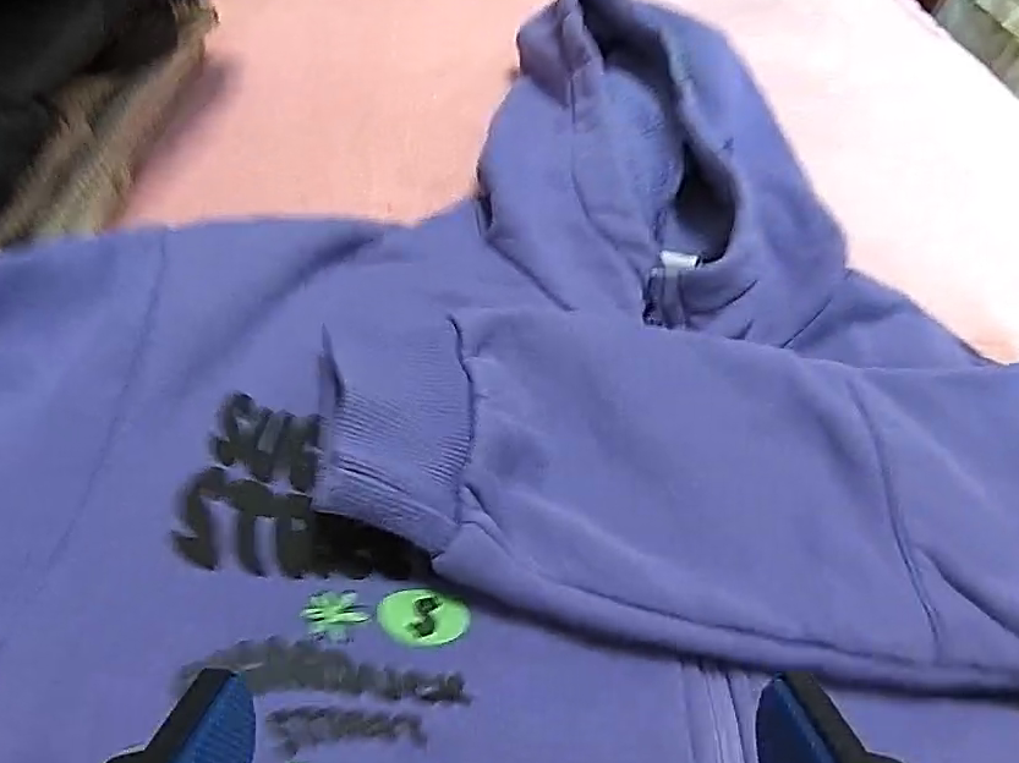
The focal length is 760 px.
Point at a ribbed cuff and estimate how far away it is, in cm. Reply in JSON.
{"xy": [394, 379], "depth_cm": 27.7}
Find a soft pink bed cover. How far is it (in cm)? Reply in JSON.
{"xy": [361, 59], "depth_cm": 47.3}
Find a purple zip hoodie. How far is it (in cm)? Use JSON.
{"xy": [503, 489], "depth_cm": 25.7}
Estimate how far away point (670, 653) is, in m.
0.239
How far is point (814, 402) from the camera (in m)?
0.305
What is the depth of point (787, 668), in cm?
24.0
